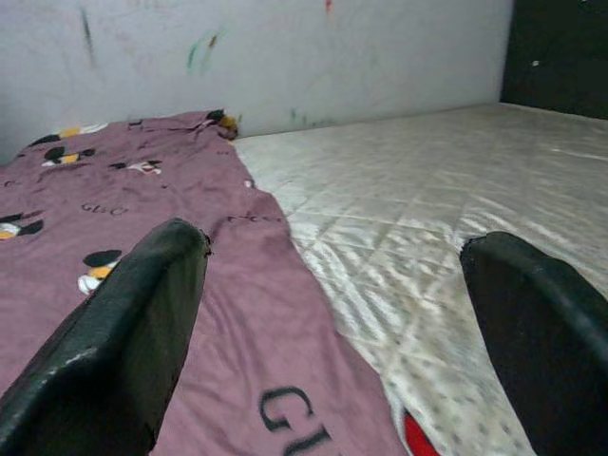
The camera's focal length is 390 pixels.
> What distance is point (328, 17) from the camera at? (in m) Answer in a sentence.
Along the camera's viewing axis, point (328, 17) is 1.273 m out.
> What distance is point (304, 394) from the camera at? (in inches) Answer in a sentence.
The range from the camera to point (304, 394) is 12.9 in.
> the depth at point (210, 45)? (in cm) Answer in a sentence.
In this image, the depth of point (210, 45) is roughly 120.8 cm.
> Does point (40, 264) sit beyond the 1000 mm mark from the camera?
No
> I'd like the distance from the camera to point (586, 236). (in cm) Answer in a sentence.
The range from the camera to point (586, 236) is 58.3 cm.
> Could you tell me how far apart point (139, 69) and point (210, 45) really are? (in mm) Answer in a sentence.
The distance separating point (139, 69) and point (210, 45) is roughly 230 mm.
